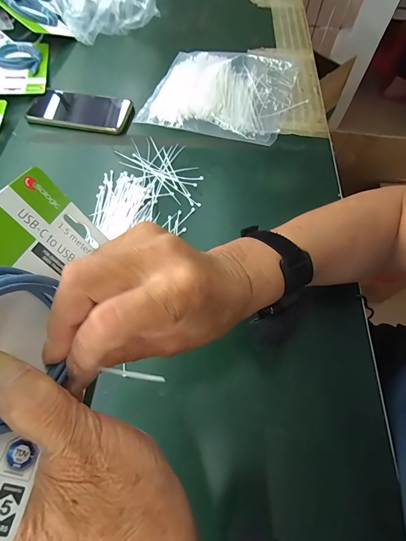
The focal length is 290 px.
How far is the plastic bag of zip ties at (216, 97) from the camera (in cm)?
48.3
